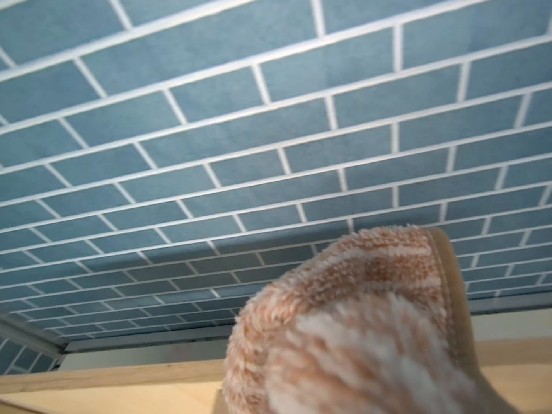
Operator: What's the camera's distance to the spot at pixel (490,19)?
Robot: 7.6 in
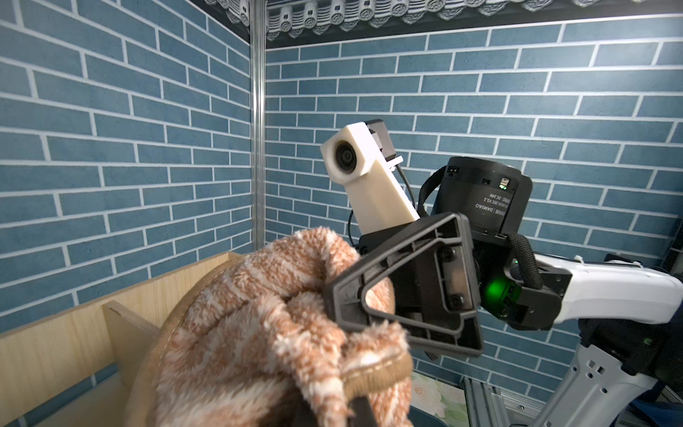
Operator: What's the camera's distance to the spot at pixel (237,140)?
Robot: 30.0 in
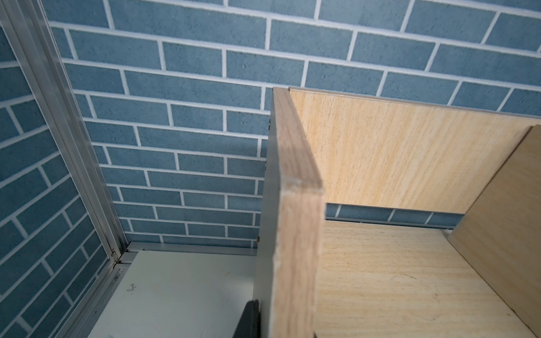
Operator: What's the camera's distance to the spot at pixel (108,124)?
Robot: 14.8 in
